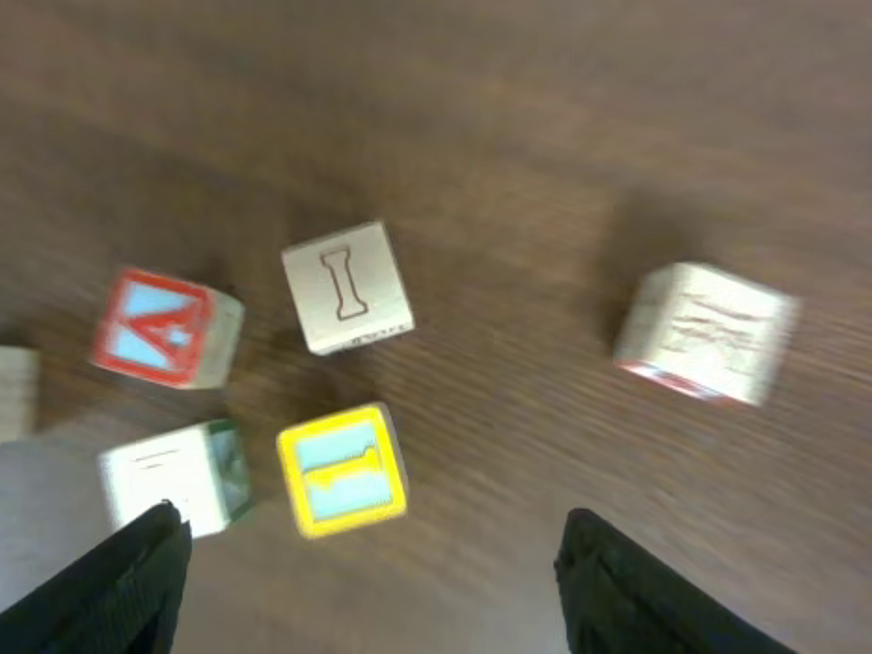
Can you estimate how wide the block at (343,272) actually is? About 1.2 inches
